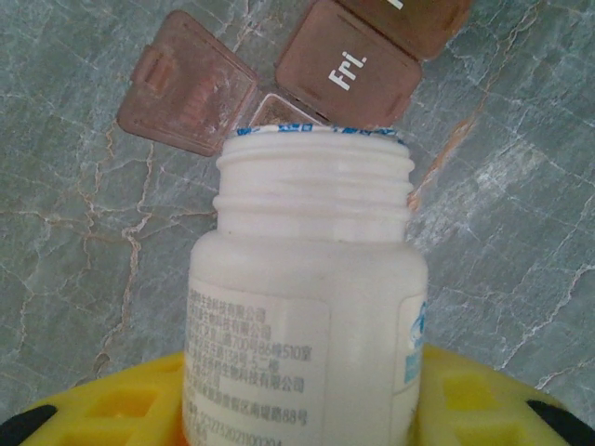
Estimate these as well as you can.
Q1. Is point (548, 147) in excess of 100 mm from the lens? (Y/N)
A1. Y

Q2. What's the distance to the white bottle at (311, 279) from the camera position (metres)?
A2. About 0.054 m from the camera.

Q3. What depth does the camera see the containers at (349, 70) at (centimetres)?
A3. Depth: 10.6 cm.

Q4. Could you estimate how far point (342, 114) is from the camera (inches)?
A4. Approximately 4.3 in.

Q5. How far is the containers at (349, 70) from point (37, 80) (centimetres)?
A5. 10.5 cm

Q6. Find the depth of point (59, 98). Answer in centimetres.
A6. 12.5 cm.

